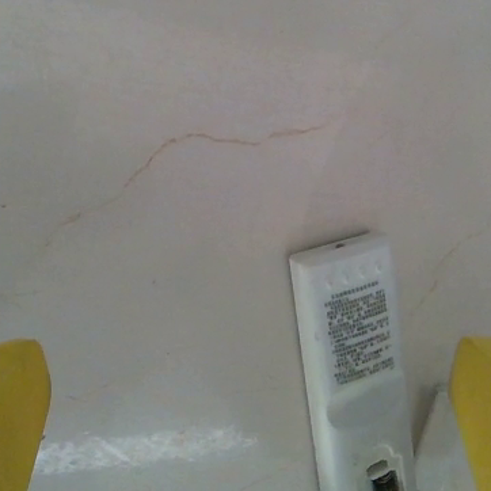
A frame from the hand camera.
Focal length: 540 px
From the fingertips, the distance to the slim white plastic remote control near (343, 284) comes to 15.0 cm.
